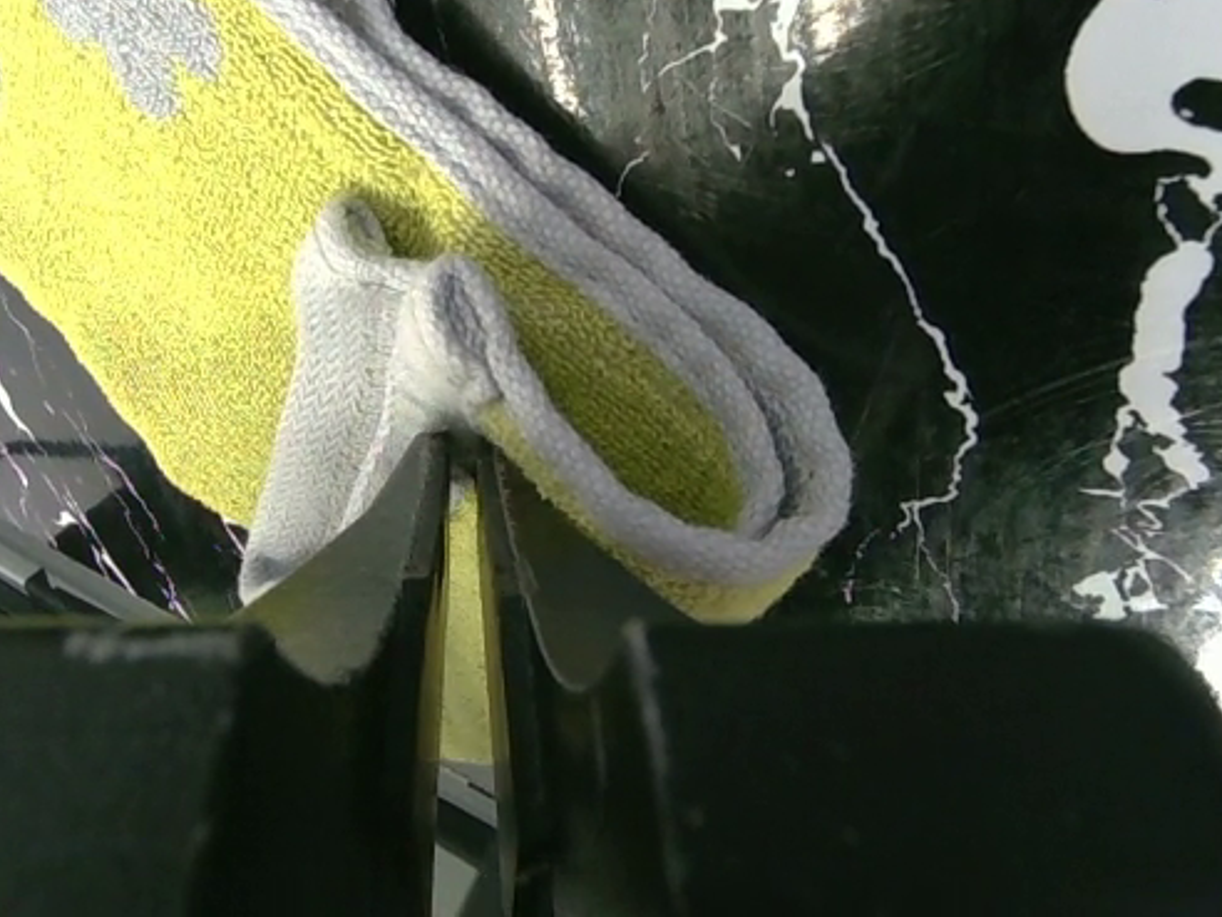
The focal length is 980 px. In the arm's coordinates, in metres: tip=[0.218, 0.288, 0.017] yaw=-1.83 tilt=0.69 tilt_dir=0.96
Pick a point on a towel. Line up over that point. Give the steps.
Towel: at (306, 257)
Going straight down, the gripper lands at: (495, 427)
Gap right in the picture ≈ -0.024 m
Gap up in the picture ≈ 0.030 m
Picture right, in the arm's axes = (cos(yaw), sin(yaw)) = (cos(-1.83), sin(-1.83)) = (-0.256, -0.967)
Picture up, in the arm's axes = (-sin(yaw), cos(yaw)) = (0.967, -0.256)
Move = gap right * picture right + gap up * picture up = -0.024 * (-0.256, -0.967) + 0.030 * (0.967, -0.256) = (0.035, 0.016) m
Goal = tip + move = (0.218, 0.288) + (0.035, 0.016) = (0.253, 0.304) m
Distance to move = sqrt(0.035^2 + 0.016^2) = 0.038 m
Lined up before moving (within 0.02 m)? 0.038 >= 0.02, so no
